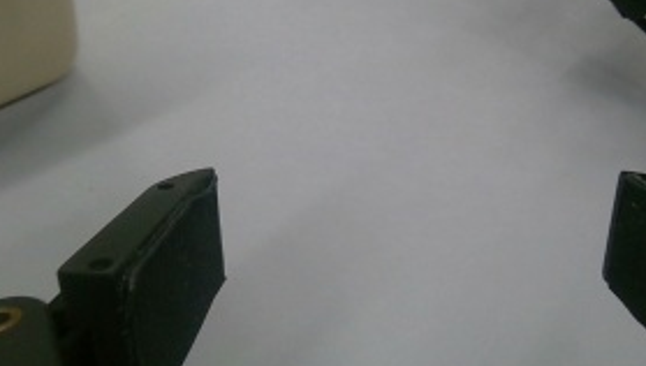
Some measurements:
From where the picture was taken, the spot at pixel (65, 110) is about 20 cm away.
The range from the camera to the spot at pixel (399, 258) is 20 cm.
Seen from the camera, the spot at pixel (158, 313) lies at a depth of 8 cm.
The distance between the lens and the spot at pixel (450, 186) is 22 cm.
